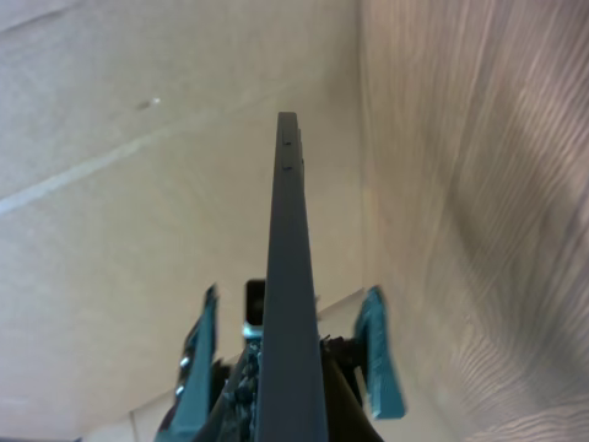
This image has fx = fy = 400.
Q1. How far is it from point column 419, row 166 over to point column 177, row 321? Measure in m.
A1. Around 0.477 m

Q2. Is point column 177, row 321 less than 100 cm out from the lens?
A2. Yes

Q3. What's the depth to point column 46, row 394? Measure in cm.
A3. Around 66.0 cm

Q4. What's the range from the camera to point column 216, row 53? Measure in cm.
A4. Around 36.8 cm

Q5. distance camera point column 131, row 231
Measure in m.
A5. Around 0.483 m

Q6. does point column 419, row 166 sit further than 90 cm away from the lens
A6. No

